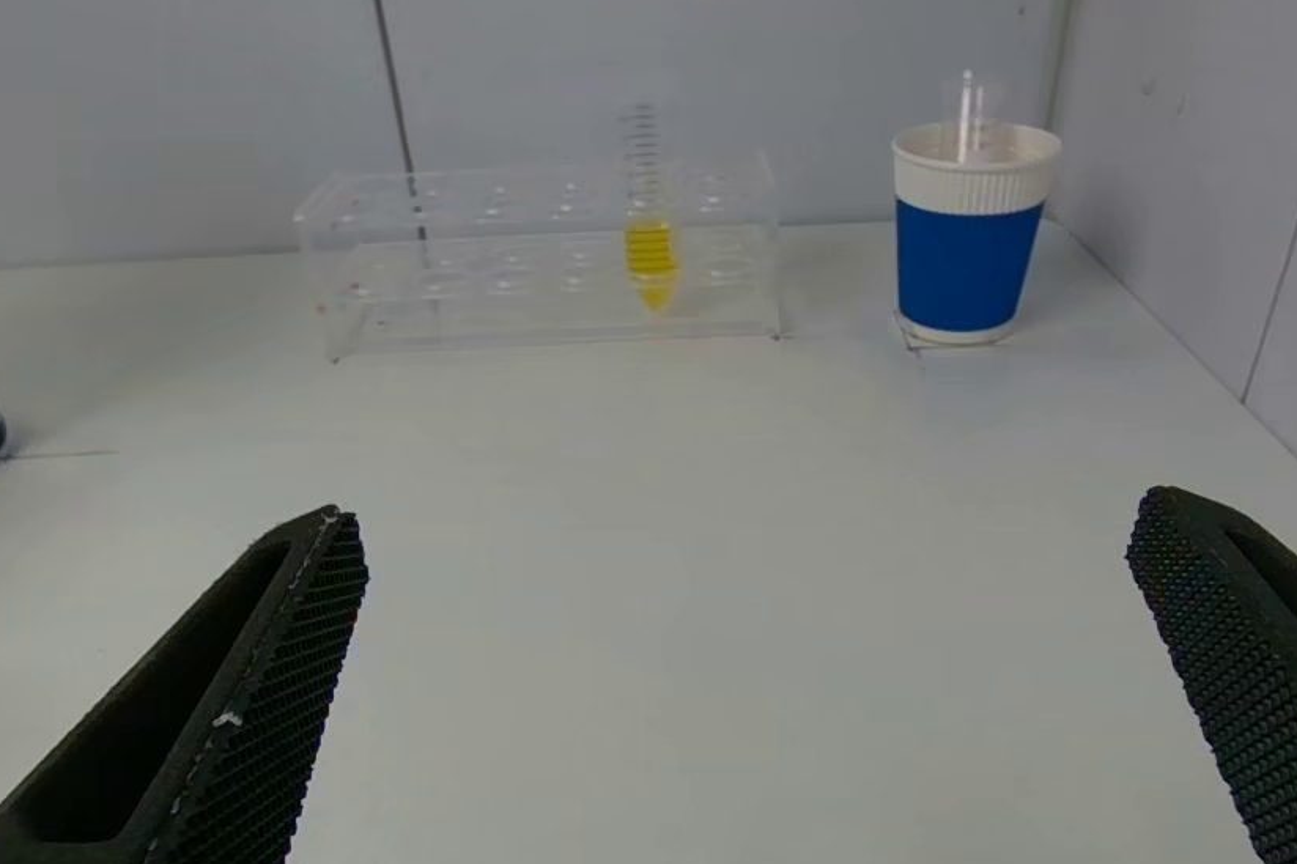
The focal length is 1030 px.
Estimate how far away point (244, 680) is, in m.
0.092
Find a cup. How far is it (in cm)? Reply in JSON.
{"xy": [971, 202], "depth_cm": 46.0}
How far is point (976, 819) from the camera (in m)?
0.277
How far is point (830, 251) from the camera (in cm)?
62.6
